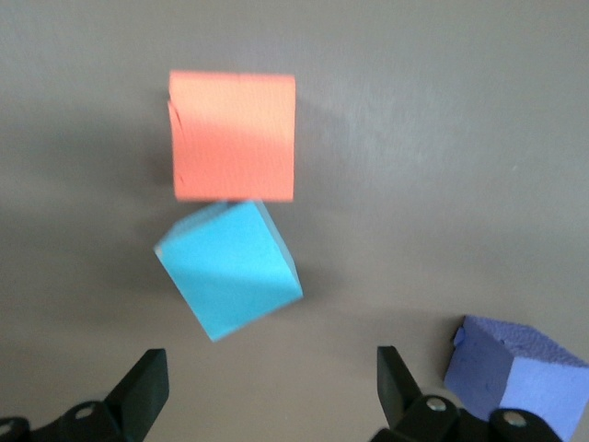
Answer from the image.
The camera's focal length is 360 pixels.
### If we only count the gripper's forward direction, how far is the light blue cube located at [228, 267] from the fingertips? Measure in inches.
Around 1.2 inches to go.

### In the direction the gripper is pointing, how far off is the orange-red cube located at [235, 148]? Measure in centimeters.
The orange-red cube located at [235, 148]: 2.2 centimeters.

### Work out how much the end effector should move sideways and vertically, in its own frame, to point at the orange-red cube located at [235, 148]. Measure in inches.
The gripper should go 0.8 inches left and 3.7 inches up.

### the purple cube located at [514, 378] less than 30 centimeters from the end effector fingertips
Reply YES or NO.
YES

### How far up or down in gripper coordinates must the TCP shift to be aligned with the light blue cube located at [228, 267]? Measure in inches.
Move 1.3 inches up.

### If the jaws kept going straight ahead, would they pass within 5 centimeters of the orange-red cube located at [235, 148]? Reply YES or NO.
NO

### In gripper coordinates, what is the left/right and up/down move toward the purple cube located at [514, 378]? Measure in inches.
The in-plane displacement from the gripper axis to the purple cube located at [514, 378] amounts to 5.8 inches right and 1.7 inches down.

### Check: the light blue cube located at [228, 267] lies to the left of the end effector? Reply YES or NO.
YES

